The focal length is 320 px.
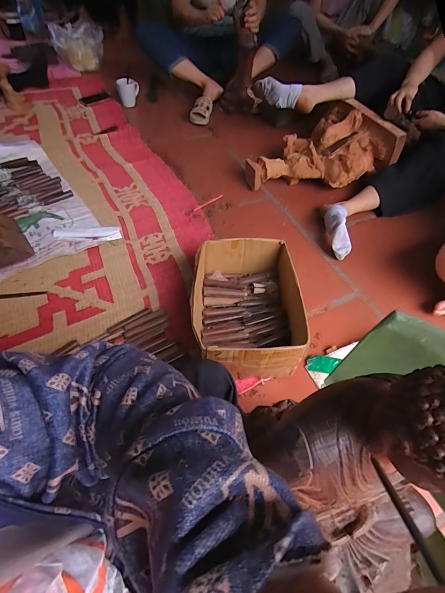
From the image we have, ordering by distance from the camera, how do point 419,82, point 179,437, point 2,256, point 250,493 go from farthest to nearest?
point 419,82 → point 2,256 → point 179,437 → point 250,493

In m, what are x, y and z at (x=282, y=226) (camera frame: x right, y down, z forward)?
(0.201, -0.236, 1.088)

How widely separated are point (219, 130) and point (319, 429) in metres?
1.571

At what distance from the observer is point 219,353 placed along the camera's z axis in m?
0.666

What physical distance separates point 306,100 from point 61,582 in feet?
4.468

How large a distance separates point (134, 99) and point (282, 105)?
749 millimetres

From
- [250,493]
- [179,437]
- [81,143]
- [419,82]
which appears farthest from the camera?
[81,143]

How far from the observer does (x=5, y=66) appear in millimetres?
1452

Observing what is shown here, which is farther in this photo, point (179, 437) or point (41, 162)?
point (41, 162)

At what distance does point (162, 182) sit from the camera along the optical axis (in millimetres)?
1236

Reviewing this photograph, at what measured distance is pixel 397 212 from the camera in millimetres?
1146

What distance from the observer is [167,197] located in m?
1.128

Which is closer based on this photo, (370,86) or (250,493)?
(250,493)

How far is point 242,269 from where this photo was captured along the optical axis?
921 millimetres

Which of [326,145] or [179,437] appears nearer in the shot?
[179,437]

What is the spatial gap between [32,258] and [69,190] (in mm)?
308

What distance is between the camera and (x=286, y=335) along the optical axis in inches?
31.96

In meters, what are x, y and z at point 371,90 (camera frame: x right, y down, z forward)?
(0.560, -0.773, 1.209)

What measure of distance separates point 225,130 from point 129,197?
0.653 meters

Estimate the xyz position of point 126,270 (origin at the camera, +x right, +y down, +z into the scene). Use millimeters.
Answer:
(-281, -76, 952)

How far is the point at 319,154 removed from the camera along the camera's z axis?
1163 mm

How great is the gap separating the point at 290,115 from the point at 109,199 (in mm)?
855

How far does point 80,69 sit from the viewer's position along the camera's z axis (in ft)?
5.061
